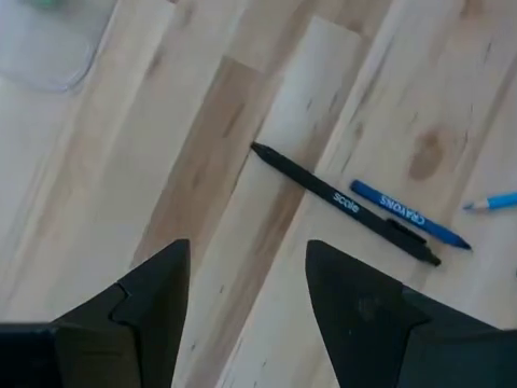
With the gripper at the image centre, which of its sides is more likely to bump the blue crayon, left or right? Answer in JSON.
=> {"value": "right"}
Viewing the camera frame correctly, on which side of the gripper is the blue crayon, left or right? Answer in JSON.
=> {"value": "right"}
